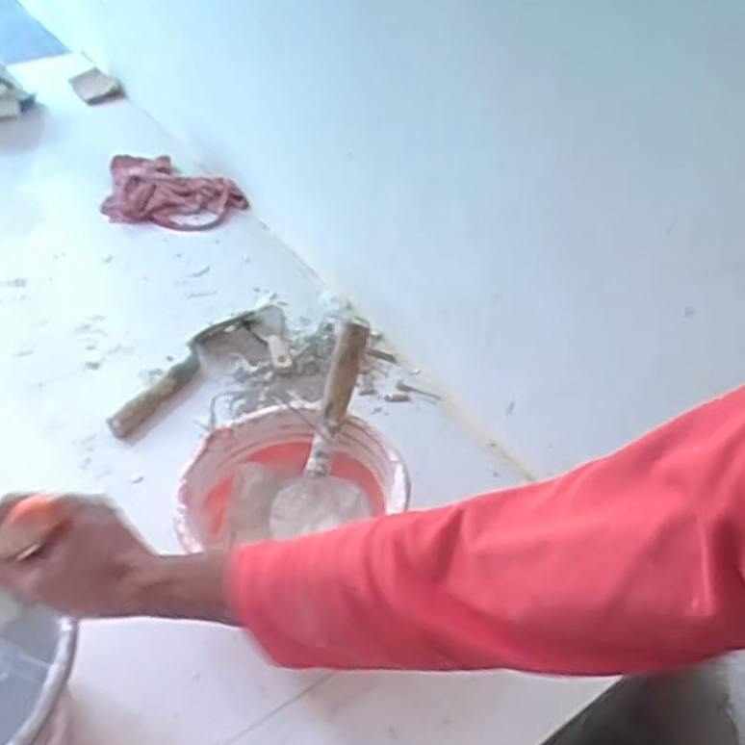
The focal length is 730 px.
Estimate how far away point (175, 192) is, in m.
1.411
